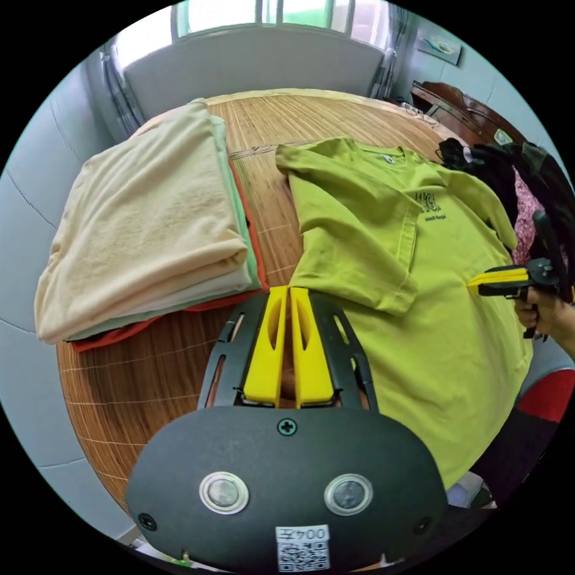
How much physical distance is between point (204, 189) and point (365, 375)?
0.686 feet

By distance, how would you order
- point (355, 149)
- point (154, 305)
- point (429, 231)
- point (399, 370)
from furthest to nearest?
point (355, 149)
point (429, 231)
point (399, 370)
point (154, 305)

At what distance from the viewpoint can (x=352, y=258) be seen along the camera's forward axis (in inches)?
7.51

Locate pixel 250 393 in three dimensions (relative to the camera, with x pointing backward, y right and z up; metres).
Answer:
(-0.060, -0.015, -0.042)

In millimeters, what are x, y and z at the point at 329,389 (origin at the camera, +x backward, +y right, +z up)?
(-62, 17, -41)

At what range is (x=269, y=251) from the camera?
203mm

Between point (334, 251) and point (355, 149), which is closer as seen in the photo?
point (334, 251)

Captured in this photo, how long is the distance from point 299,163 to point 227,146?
208mm

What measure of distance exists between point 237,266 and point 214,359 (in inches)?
3.59

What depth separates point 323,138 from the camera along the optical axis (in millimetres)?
308

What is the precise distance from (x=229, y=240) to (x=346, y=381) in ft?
0.421

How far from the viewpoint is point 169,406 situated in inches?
5.43

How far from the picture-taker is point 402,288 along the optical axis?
0.172 metres

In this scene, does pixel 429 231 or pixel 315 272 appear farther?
pixel 429 231

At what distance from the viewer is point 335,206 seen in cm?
18.8

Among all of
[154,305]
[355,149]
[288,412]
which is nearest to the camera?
[288,412]

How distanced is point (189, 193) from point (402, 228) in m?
0.289

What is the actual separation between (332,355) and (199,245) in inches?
5.31

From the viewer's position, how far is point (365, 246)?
181 mm

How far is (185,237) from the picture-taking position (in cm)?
13.9

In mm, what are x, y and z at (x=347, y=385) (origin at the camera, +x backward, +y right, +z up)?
(-62, 25, -41)

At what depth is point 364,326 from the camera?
175 mm
